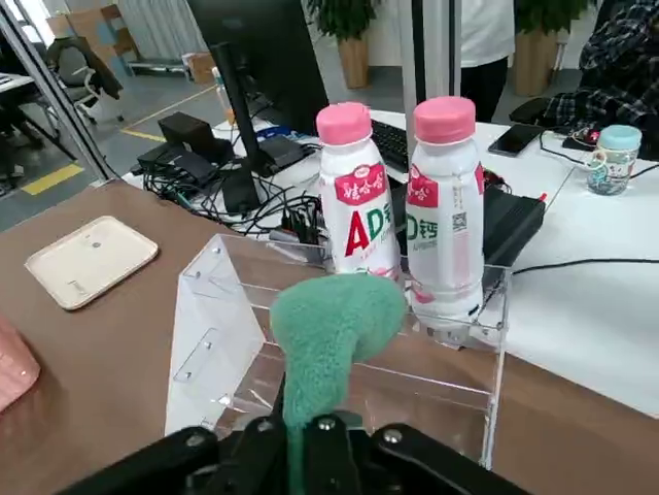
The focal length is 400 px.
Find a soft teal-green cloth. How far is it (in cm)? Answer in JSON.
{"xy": [335, 320], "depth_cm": 14.5}
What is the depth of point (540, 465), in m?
0.436
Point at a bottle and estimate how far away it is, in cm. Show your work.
Position in the image: (355, 195)
Opposite edges: (322, 198), (388, 188)
Span in pixels = √((388 − 322)² + (198 − 188)²) = 67 px
Actual span ≈ 5.3 cm
Distance from the camera = focal length × actual span ÷ span in pixels = 400 × 5.3 ÷ 67 = 31.6 cm
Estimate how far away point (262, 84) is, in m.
1.019
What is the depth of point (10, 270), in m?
0.931
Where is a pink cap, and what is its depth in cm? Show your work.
Position in the image: (445, 119)
Opposite edges: (415, 122), (474, 118)
Span in pixels = √((474 − 415)² + (122 − 118)²) = 59 px
Actual span ≈ 3.7 cm
Distance from the camera = focal length × actual span ÷ span in pixels = 400 × 3.7 ÷ 59 = 25.1 cm
